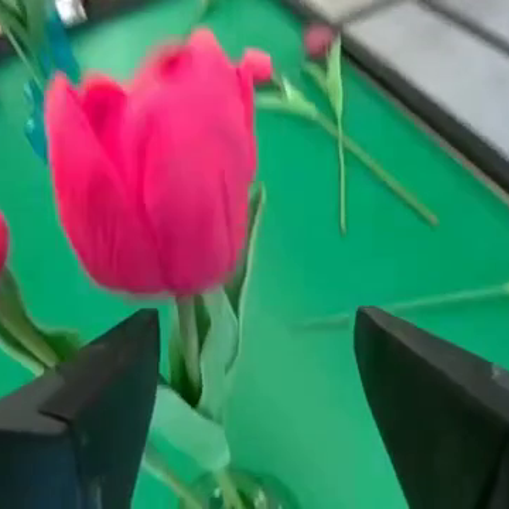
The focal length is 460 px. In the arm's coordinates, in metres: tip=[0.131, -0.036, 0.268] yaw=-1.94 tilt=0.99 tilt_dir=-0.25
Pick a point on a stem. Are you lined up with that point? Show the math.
Stem: at (190, 320)
Where the gripper would land if lowered straight down: (297, 496)
Error right in the image ~ -0.019 m
Error up in the image ~ 0.011 m
Image right, in the arm's axes = (cos(yaw), sin(yaw)) = (cos(-1.94), sin(-1.94)) = (-0.361, -0.933)
Image up, in the arm's axes = (-sin(yaw), cos(yaw)) = (0.933, -0.361)
Move = error right * image right + error up * image up = -0.019 * (-0.361, -0.933) + 0.011 * (0.933, -0.361) = (0.017, 0.014) m
New position = tip + move = (0.131, -0.036) + (0.017, 0.014) = (0.148, -0.022) m
Distance to move = sqrt(0.017**2 + 0.014**2) = 0.022 m
Lined up (within 0.02 m)? 0.022 >= 0.02, so no
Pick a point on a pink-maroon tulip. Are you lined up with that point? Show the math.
Pink-maroon tulip: at (151, 139)
Where the gripper would land if lowered straight down: (297, 496)
Error right in the image ~ -0.015 m
Error up in the image ~ 0.026 m
Image right, in the arm's axes = (cos(yaw), sin(yaw)) = (cos(-1.94), sin(-1.94)) = (-0.361, -0.933)
Image up, in the arm's axes = (-sin(yaw), cos(yaw)) = (0.933, -0.361)
Move = error right * image right + error up * image up = -0.015 * (-0.361, -0.933) + 0.026 * (0.933, -0.361) = (0.030, 0.005) m
New position = tip + move = (0.131, -0.036) + (0.030, 0.005) = (0.161, -0.031) m
Distance to move = sqrt(0.030**2 + 0.005**2) = 0.030 m
Lined up (within 0.02 m)? 0.030 >= 0.02, so no
